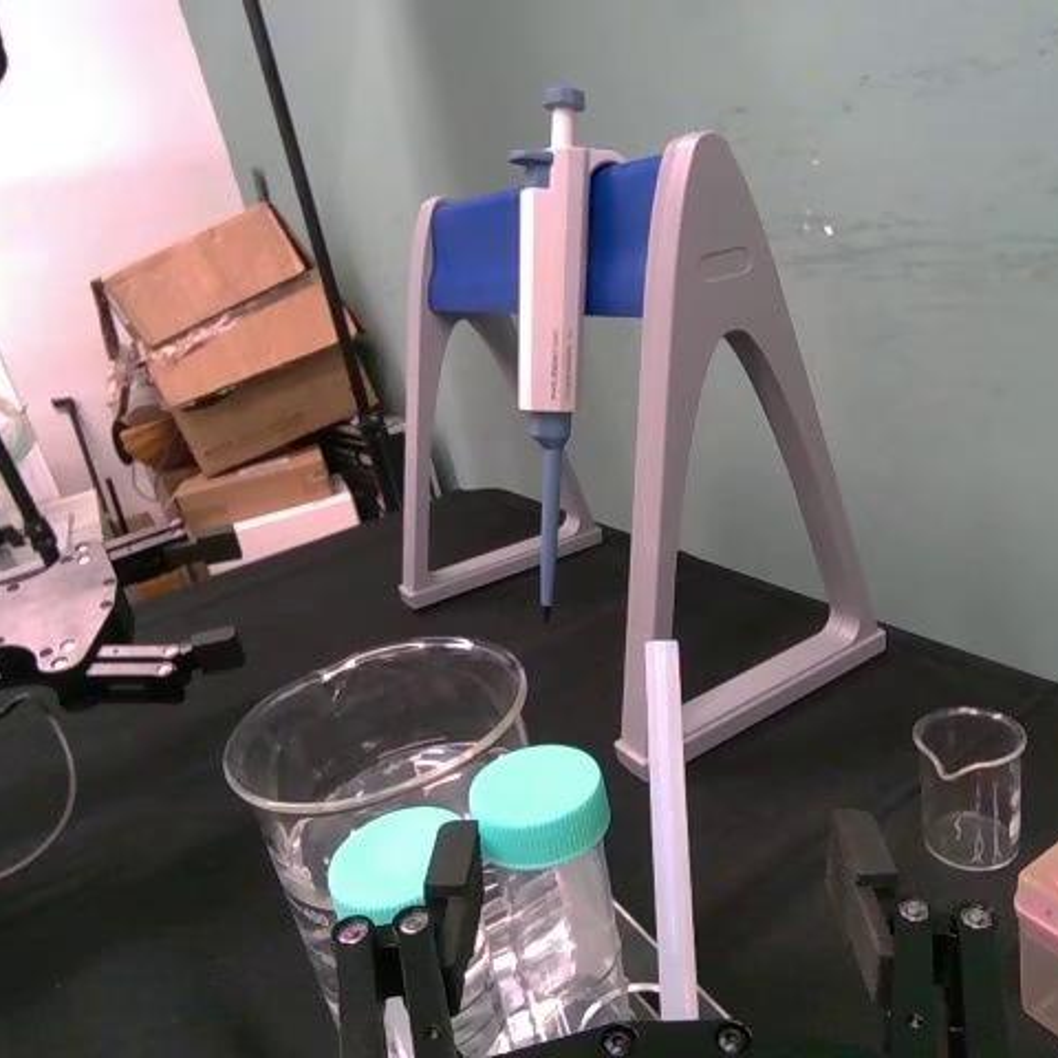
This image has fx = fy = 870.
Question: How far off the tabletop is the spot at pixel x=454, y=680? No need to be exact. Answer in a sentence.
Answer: The spot at pixel x=454, y=680 is 109 mm above the tabletop.

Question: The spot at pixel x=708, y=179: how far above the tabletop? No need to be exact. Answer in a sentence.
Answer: Measured up from the tabletop, the spot at pixel x=708, y=179 is at 255 mm.

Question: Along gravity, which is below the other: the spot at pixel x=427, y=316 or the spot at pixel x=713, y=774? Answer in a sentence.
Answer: The one that's lower is the spot at pixel x=713, y=774.

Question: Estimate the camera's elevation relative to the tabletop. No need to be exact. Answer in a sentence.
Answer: The camera is 257 mm above the tabletop.

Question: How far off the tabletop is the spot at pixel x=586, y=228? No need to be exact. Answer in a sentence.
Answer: Measured up from the tabletop, the spot at pixel x=586, y=228 is at 242 mm.

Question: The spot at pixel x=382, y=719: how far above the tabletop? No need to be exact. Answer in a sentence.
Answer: Relative to the tabletop, the height of the spot at pixel x=382, y=719 is 99 mm.

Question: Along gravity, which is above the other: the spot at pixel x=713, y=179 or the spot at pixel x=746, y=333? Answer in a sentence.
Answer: Of the spot at pixel x=713, y=179 and the spot at pixel x=746, y=333, the spot at pixel x=713, y=179 is higher.

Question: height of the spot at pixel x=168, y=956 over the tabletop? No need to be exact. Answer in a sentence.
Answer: The spot at pixel x=168, y=956 is 0 mm above the tabletop.

